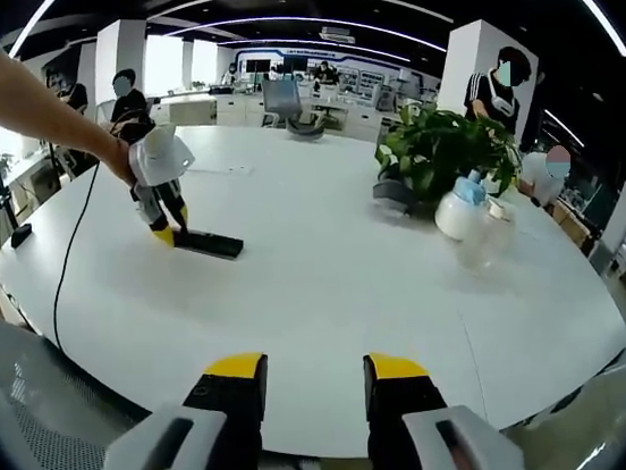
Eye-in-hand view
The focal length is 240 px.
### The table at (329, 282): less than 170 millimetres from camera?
No

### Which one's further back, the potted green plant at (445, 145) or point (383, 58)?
Point (383, 58)

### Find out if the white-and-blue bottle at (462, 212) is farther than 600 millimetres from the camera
No

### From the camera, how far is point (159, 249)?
About 356 millimetres

